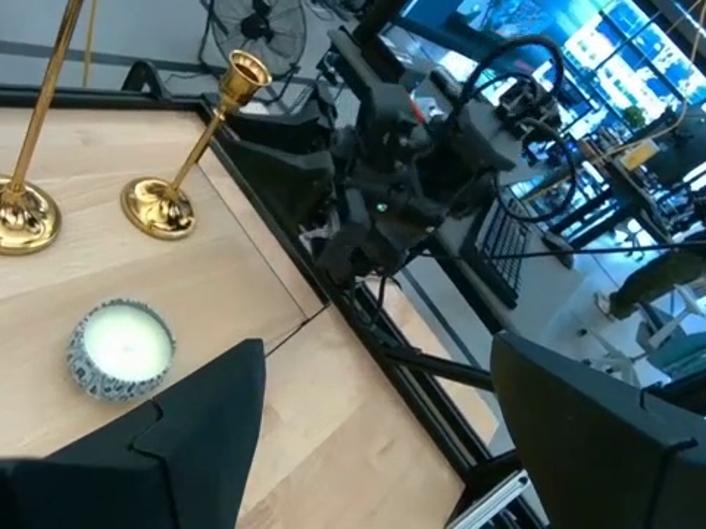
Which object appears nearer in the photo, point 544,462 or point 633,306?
point 544,462

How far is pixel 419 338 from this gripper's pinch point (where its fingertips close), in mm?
730

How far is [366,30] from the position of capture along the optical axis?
1.054 meters

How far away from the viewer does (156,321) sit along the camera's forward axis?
1.025 ft

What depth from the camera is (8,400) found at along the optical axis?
25.5cm

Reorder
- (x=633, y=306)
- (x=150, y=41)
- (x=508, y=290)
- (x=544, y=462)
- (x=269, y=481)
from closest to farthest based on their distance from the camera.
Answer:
(x=544, y=462) < (x=269, y=481) < (x=508, y=290) < (x=150, y=41) < (x=633, y=306)

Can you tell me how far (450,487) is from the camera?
0.682m

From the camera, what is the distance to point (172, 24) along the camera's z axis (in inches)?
107.66

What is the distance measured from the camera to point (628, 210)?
3.295m

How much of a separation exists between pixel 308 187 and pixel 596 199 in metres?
3.529

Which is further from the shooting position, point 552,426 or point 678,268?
point 678,268

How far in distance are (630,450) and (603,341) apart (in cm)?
412.4

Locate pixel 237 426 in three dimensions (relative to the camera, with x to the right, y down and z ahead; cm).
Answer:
(-2.1, 2.9, 8.3)

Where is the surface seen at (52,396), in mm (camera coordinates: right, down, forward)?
(-178, 78, 271)

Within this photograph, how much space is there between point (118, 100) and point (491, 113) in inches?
20.95

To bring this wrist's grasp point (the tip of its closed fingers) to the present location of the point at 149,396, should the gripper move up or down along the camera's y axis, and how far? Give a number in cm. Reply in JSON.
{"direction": "down", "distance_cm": 6.6}

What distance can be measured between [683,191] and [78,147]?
12.970 ft

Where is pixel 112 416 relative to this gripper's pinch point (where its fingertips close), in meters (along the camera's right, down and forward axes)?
(-0.155, 0.074, 0.177)

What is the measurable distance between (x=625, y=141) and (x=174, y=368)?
376.9 cm

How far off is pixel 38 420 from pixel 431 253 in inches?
30.71

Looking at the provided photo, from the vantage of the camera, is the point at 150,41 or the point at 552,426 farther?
the point at 150,41

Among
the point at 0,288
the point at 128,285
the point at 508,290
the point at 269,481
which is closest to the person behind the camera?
the point at 0,288

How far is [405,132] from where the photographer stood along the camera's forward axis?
378 mm

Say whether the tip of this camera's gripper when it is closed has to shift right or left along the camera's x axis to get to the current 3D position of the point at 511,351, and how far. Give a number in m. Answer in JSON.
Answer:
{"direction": "right", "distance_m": 0.027}

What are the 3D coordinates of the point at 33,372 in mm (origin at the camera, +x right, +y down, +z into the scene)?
(-190, 64, 271)

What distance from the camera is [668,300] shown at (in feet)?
11.892

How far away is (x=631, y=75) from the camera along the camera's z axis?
377.4cm
